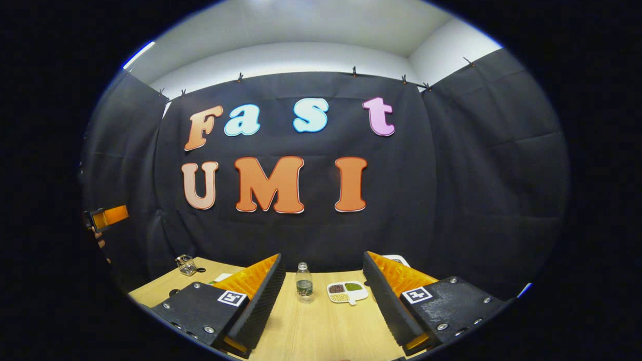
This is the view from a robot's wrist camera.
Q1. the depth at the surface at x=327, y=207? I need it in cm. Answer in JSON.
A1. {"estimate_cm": 83.1}

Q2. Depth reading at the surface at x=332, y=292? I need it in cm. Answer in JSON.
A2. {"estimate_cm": 53.8}

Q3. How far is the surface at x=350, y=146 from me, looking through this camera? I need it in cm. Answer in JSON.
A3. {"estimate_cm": 87.1}

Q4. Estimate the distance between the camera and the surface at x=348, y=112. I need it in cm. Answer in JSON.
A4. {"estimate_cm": 89.8}

